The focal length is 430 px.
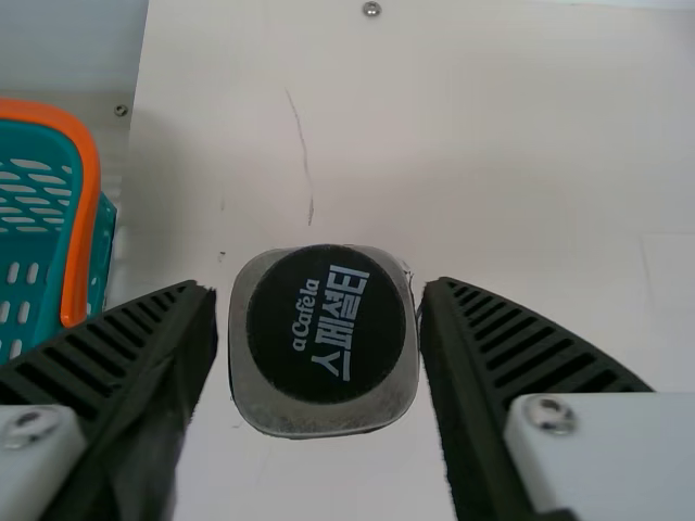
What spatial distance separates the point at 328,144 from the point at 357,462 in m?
0.21

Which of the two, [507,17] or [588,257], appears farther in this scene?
[507,17]

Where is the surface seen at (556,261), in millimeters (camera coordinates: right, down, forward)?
(144, 5, 290)

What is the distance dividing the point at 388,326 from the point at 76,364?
0.07 metres

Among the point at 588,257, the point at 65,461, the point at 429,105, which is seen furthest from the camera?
the point at 429,105

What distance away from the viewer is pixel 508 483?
2.43 inches

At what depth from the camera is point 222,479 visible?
0.24 m

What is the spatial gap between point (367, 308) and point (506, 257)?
21.2cm

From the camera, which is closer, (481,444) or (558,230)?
(481,444)

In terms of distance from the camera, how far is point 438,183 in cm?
29.8

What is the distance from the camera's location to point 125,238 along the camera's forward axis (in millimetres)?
272

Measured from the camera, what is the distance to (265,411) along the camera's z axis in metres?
0.12

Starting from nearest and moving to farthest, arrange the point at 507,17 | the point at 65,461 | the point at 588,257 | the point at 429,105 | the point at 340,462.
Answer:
1. the point at 65,461
2. the point at 340,462
3. the point at 588,257
4. the point at 429,105
5. the point at 507,17

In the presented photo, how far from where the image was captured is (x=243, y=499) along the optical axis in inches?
9.40

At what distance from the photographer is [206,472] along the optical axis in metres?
0.24

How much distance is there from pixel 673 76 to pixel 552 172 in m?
0.14

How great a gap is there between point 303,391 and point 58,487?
5.1cm

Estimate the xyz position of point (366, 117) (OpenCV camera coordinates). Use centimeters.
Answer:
(1.4, -9.8, 30.6)

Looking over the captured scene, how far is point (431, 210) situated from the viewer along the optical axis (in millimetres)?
292

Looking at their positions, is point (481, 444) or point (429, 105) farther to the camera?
point (429, 105)

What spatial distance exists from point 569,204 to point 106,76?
1.460 feet

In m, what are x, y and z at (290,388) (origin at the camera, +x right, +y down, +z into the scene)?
(-0.014, 0.032, 0.100)

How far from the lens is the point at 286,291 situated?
0.10 meters
